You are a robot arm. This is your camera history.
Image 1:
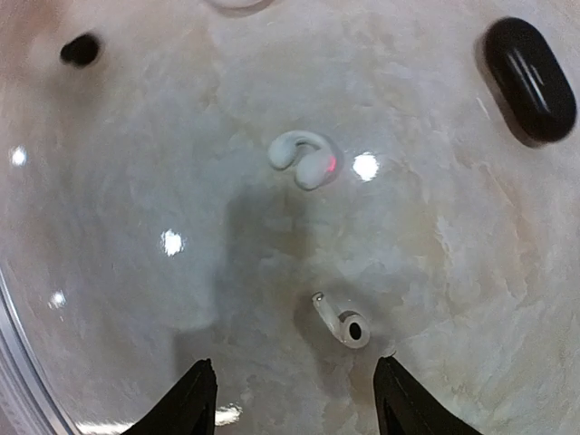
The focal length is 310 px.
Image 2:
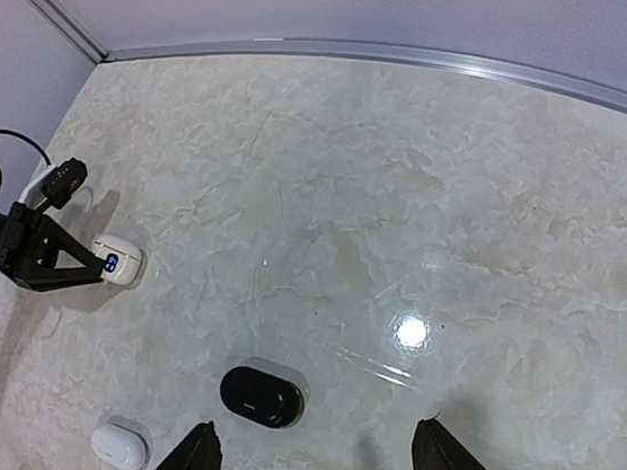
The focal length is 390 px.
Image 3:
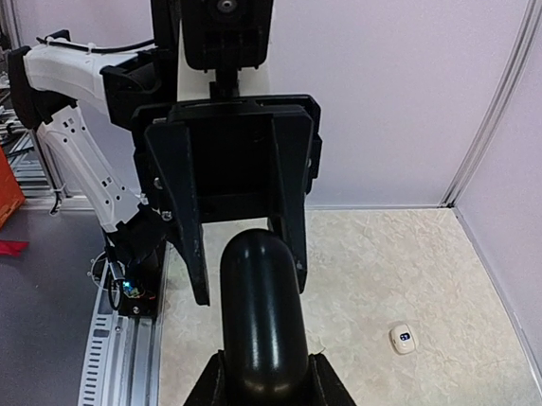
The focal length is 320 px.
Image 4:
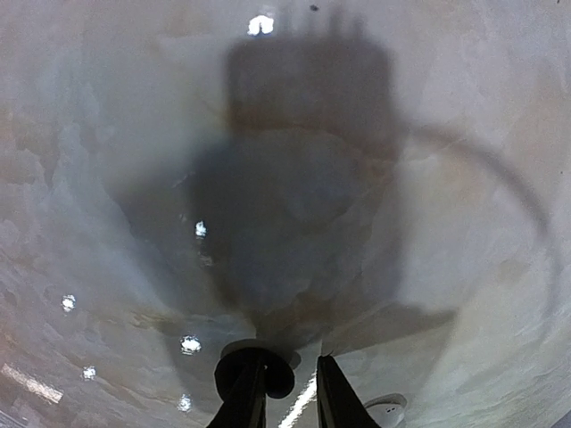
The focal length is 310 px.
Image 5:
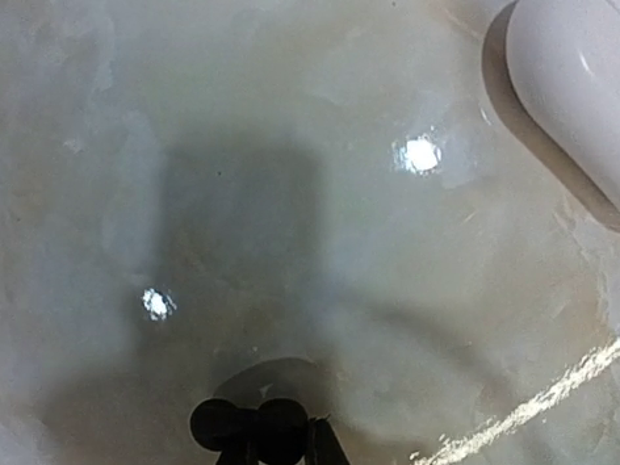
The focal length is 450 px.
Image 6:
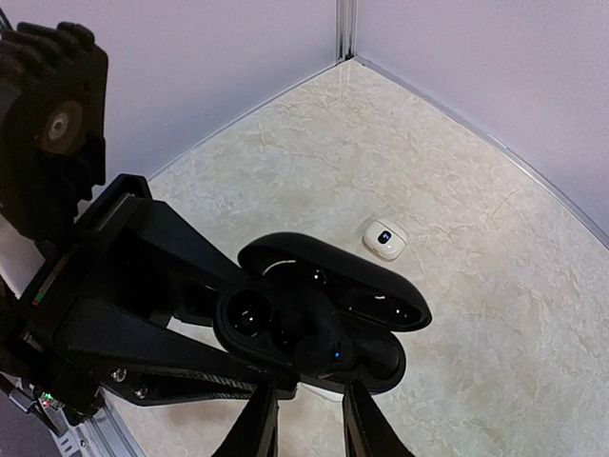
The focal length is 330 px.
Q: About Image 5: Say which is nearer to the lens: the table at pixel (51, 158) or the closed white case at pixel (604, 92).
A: closed white case
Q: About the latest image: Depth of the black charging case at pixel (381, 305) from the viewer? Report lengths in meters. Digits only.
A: 0.099
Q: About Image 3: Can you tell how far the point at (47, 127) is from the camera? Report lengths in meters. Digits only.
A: 0.360
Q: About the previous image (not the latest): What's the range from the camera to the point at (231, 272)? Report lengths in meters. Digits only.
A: 0.100
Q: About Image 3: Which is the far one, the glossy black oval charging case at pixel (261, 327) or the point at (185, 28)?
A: point at (185, 28)
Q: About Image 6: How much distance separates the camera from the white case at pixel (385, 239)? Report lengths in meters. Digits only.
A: 0.399
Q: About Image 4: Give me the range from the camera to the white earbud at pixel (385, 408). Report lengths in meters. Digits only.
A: 0.115
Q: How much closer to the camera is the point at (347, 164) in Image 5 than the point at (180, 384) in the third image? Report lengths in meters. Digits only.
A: 0.326
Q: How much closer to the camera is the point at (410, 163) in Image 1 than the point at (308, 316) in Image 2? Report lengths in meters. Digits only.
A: 0.173
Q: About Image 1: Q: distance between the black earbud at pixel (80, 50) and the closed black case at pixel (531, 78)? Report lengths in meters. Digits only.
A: 0.239
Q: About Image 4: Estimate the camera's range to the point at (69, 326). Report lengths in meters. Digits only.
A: 0.096
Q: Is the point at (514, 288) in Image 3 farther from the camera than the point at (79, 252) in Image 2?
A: yes
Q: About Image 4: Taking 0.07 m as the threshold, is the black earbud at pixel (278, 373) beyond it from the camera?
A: yes
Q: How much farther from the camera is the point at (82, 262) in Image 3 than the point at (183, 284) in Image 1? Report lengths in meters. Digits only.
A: 0.408
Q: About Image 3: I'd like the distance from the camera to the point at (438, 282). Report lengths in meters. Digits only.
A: 0.606
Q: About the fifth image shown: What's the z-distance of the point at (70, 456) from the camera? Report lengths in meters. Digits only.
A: 0.108
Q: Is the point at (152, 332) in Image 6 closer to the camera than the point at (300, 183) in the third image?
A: yes
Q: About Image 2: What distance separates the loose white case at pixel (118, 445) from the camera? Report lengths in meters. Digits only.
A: 0.288
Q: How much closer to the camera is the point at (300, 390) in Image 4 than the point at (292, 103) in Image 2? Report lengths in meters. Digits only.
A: 0.279
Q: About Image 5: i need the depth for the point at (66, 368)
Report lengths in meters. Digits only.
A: 0.105
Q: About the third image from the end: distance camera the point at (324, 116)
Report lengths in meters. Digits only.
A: 0.063
